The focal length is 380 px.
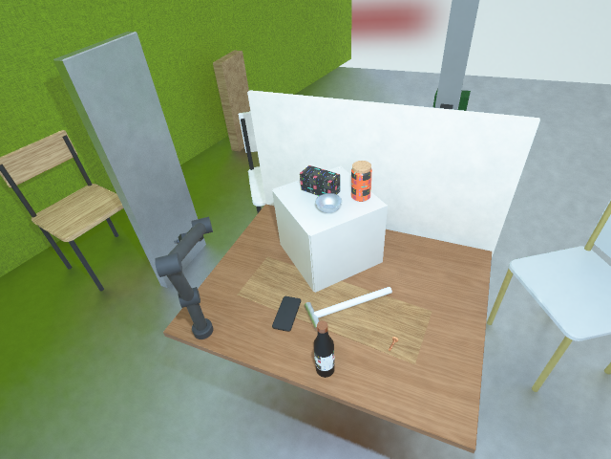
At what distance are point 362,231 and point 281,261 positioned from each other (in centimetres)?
39.1

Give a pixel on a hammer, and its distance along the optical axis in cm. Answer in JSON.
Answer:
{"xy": [342, 305], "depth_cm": 135.0}

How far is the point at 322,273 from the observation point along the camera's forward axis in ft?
4.563

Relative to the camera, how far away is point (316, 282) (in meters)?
1.404

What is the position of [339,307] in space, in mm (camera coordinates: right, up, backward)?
(120, -276, -1346)

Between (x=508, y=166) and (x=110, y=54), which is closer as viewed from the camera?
(x=508, y=166)

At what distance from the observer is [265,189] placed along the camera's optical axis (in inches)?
73.13

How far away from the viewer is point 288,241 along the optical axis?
1507 millimetres

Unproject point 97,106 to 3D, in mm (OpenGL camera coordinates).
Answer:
(-930, 550, -1699)

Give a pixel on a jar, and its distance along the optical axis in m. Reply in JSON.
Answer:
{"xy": [361, 181], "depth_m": 1.307}

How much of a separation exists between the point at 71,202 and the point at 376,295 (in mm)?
2072

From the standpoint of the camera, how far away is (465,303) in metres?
1.350

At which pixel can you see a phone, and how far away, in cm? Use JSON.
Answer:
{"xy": [286, 314], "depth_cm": 135.8}

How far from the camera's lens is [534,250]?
8.033 feet

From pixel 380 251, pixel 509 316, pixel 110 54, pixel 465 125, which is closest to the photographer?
pixel 465 125

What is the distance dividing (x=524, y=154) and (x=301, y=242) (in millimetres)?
812

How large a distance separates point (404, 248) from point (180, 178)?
1.433 meters

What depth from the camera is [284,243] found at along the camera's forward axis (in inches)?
62.46

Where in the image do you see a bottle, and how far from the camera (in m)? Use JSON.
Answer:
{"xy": [324, 351], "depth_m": 1.085}

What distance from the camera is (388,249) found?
1.585 meters

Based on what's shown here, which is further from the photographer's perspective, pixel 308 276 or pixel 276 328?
pixel 308 276
